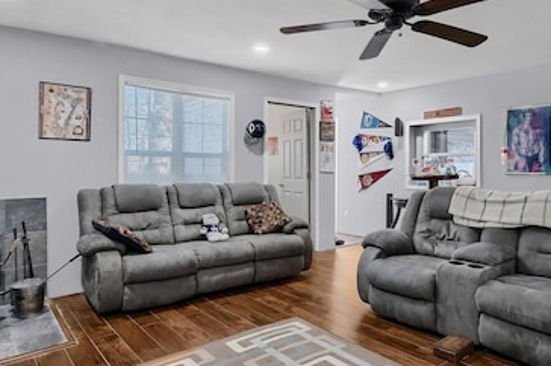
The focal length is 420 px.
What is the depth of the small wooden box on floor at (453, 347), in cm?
269.6
